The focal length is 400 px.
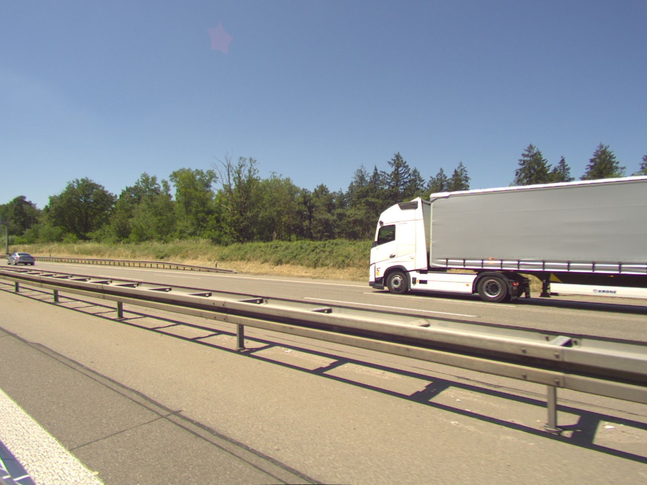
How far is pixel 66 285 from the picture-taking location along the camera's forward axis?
371 inches

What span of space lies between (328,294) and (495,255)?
20.5 ft

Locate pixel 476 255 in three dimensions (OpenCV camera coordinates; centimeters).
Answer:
(562, 45, 1502)

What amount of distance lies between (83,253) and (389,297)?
63.3 m

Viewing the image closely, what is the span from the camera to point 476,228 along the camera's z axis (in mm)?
14997

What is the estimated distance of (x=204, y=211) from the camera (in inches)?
2688

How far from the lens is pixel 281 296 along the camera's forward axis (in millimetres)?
14694

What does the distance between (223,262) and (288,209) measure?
32129 millimetres

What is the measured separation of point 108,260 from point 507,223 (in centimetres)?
5557

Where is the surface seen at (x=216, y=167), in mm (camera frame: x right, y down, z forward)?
(-18166, -12369, 67395)

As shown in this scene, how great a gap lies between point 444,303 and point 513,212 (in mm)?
4045

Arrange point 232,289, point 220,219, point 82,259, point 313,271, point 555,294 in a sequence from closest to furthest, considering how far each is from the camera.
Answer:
point 555,294 → point 232,289 → point 313,271 → point 82,259 → point 220,219

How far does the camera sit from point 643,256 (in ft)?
39.3

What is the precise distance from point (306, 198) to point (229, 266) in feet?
141

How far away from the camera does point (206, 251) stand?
43669mm

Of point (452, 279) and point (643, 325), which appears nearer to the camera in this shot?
point (643, 325)

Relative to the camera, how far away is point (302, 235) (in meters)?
79.5

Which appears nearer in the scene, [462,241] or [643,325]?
[643,325]

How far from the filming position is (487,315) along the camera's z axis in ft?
34.9

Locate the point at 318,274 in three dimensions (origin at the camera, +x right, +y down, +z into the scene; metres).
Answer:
(-0.37, 2.30, 29.81)

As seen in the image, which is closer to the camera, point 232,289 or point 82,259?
point 232,289

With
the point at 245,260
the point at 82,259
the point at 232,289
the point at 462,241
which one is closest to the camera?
the point at 462,241

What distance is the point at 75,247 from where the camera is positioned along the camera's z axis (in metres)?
68.6
